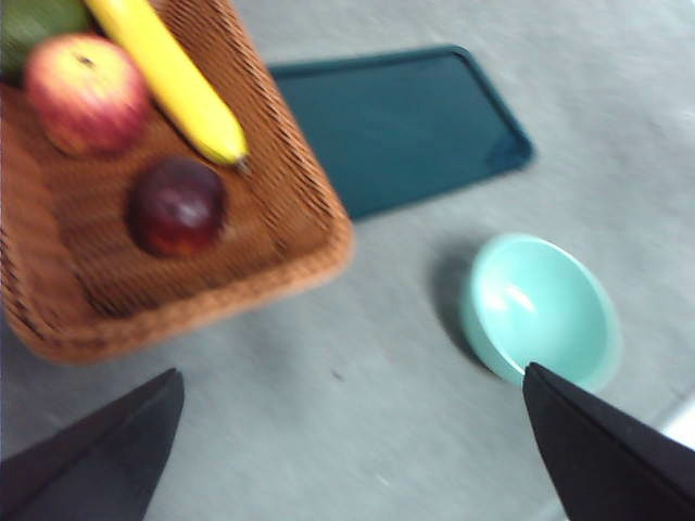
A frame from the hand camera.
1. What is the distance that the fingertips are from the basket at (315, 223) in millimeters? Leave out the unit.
224
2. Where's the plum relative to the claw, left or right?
left
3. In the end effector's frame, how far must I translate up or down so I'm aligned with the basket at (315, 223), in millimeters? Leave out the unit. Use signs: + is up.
-23
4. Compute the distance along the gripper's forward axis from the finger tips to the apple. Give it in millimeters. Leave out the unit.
205
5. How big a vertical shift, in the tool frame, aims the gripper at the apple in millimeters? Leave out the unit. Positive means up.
+63
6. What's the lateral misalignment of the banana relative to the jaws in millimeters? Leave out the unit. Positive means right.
-128
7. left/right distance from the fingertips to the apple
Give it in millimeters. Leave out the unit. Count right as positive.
-161
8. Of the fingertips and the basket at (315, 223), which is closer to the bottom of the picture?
the fingertips
